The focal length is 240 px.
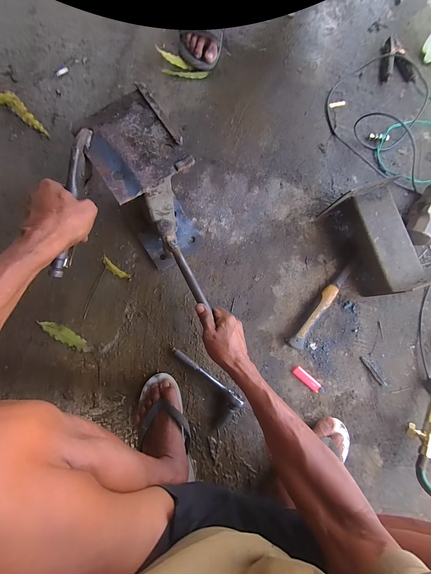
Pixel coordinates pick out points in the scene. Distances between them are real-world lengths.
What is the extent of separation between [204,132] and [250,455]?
2.539ft

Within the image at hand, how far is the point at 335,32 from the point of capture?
671mm

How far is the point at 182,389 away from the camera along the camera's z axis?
535 millimetres

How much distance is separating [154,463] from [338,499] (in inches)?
10.73

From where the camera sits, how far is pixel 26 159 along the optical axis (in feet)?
1.85

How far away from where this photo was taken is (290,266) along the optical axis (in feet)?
1.94

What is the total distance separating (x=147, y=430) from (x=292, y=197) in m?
0.62

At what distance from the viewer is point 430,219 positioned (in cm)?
56.6

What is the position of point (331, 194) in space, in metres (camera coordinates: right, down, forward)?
(0.300, -0.239, 0.622)

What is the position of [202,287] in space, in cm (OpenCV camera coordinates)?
(-3.1, 0.0, 57.0)

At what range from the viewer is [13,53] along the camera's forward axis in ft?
1.92

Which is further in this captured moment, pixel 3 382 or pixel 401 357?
pixel 401 357

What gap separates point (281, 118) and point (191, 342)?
61.7cm

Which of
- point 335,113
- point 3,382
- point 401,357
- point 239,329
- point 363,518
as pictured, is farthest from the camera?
point 335,113

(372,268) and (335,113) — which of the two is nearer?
(372,268)

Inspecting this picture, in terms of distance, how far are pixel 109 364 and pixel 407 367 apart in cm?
69.4

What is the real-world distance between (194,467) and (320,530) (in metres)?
0.29

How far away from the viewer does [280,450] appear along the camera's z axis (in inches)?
13.39

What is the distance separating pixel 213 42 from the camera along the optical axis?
0.60 meters

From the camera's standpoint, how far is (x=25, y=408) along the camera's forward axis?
0.674 ft

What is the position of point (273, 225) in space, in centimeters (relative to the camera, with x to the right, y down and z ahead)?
(14.6, -15.5, 60.3)

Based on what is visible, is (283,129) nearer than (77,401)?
No

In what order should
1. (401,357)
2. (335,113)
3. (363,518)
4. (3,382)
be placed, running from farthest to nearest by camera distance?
(335,113) → (401,357) → (3,382) → (363,518)
